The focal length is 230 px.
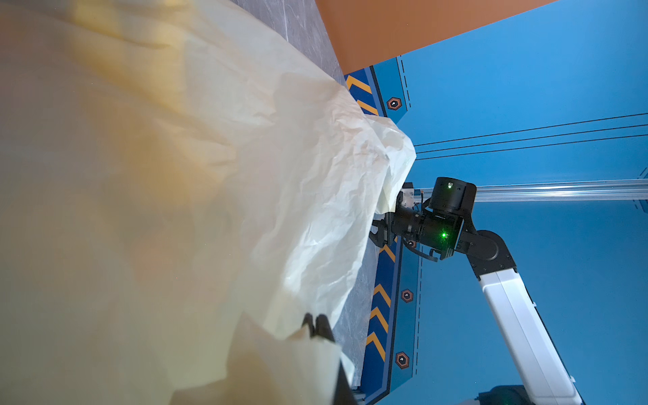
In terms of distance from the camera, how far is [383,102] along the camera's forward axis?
28.76 inches

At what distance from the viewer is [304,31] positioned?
494 mm

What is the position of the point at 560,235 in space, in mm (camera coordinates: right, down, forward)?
(803, 114, 745)

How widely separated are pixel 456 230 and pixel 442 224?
0.023 metres

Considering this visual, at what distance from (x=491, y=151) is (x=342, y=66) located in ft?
1.838

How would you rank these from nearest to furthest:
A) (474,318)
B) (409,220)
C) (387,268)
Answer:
(409,220), (474,318), (387,268)

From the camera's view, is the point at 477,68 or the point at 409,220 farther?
the point at 477,68

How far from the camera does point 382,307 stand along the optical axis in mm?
864

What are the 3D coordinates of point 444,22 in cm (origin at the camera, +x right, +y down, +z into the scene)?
(29.7, -37.9, 52.0)

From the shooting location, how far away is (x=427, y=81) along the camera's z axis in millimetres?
639

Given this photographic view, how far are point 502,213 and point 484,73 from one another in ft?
1.699

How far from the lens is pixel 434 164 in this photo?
0.878 metres

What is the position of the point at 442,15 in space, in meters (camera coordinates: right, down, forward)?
(0.288, -0.388, 0.513)

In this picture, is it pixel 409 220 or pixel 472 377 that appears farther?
pixel 472 377

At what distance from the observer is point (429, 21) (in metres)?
0.526

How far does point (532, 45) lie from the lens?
1.679 ft

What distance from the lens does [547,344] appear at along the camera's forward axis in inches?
12.77

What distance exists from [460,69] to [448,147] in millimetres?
268

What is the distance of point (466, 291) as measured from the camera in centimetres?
78.6

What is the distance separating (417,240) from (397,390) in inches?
22.76

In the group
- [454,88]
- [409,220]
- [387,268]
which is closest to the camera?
[409,220]

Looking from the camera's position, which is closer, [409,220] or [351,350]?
[409,220]

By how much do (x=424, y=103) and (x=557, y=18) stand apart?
290 mm
